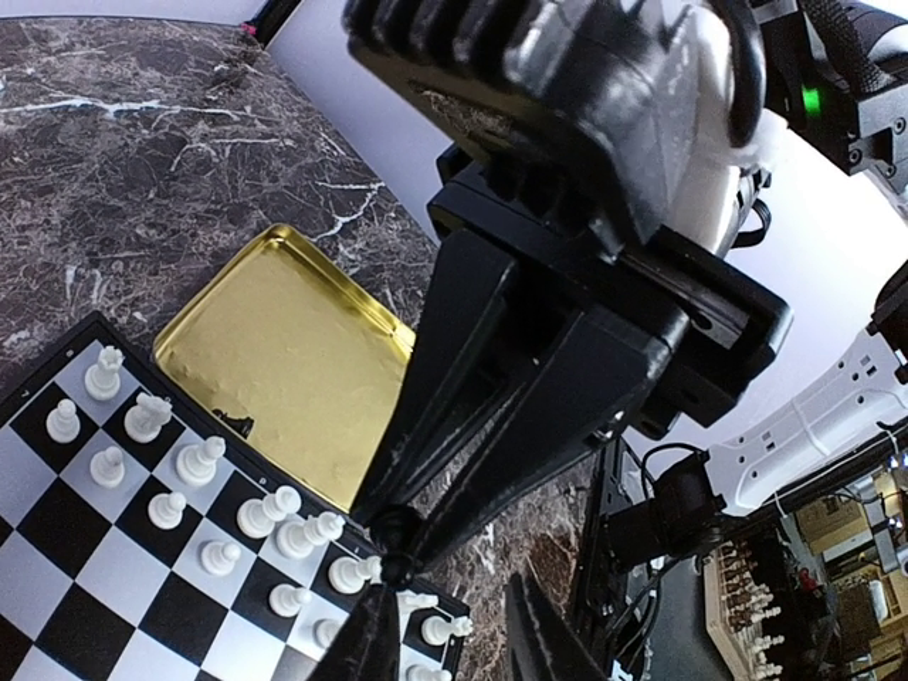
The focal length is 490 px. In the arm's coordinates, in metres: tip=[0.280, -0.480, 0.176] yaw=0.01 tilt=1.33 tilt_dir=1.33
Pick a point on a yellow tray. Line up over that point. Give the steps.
Yellow tray: at (281, 344)
Spot straight below the gripper: (216, 647)
Offset right in the picture ~ -0.002 m
Offset up in the picture ~ 0.191 m
Picture right, in the arm's axes = (cos(yaw), sin(yaw)) = (cos(0.01), sin(0.01)) = (1.000, 0.010)
Picture up, in the arm's axes = (-sin(yaw), cos(yaw)) = (-0.010, 1.000)
Move = offset right * picture right + offset up * picture up = -0.002 * (1.000, 0.010) + 0.191 * (-0.010, 1.000) = (-0.004, 0.191) m
Goal = tip + move = (0.280, -0.480) + (-0.004, 0.191) = (0.276, -0.289) m
Distance to move = sqrt((-0.004)**2 + 0.191**2) = 0.191 m
Lined up to begin with (within 0.02 m)? 0.191 >= 0.02, so no
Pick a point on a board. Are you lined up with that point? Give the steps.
Board: at (108, 596)
Spot straight below the gripper: (216, 647)
Offset right in the picture ~ -0.051 m
Offset up in the picture ~ 0.006 m
Picture right, in the arm's axes = (cos(yaw), sin(yaw)) = (cos(0.01), sin(0.01)) = (1.000, 0.010)
Picture up, in the arm's axes = (-sin(yaw), cos(yaw)) = (-0.010, 1.000)
Move = offset right * picture right + offset up * picture up = -0.051 * (1.000, 0.010) + 0.006 * (-0.010, 1.000) = (-0.051, 0.005) m
Goal = tip + move = (0.280, -0.480) + (-0.051, 0.005) = (0.229, -0.475) m
Distance to move = sqrt((-0.051)**2 + 0.005**2) = 0.051 m
Lined up (within 0.02 m)? 0.051 >= 0.02, so no
